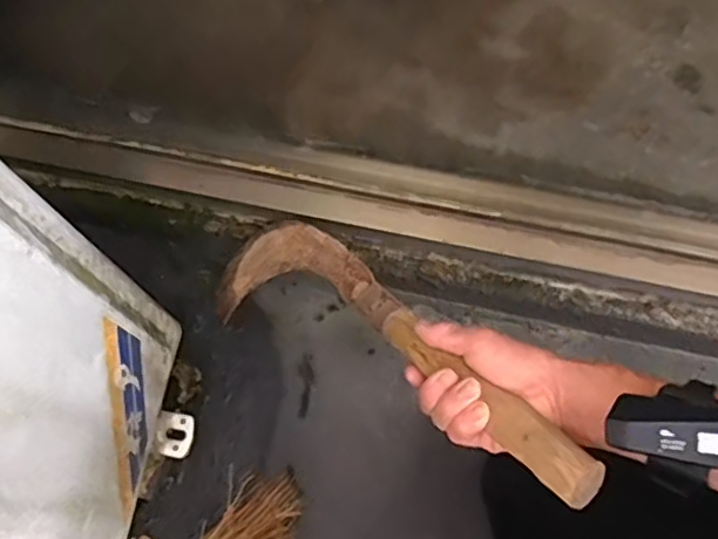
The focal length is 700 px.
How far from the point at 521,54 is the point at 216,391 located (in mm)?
558

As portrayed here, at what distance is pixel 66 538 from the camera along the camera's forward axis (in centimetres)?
47.9

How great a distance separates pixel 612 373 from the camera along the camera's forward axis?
45.9 centimetres

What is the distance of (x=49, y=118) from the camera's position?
737mm

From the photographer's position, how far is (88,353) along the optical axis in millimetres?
481

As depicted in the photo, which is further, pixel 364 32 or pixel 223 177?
pixel 364 32

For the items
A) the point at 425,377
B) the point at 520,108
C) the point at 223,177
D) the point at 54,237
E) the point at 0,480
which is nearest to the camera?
the point at 0,480

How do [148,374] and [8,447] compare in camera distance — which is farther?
[148,374]

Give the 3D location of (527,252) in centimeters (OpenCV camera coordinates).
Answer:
(17.0, -1.7, 70.2)

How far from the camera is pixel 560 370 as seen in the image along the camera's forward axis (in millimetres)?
466

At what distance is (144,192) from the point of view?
75.3 centimetres

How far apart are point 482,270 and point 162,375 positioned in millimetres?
332

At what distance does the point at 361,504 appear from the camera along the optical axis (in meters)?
0.70

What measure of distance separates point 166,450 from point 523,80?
0.60 meters

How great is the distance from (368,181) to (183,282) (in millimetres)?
264

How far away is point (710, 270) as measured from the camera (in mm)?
674

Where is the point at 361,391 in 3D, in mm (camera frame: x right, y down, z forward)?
(3, 128, 728)

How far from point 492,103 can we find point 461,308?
0.885ft

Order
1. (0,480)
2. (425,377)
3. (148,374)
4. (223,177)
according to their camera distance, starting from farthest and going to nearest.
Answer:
(223,177), (148,374), (425,377), (0,480)

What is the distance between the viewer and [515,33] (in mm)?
899

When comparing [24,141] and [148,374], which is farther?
[24,141]

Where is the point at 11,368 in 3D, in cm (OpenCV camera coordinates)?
(-19.4, 5.5, 38.8)

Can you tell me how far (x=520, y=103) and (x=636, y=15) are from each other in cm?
21.2
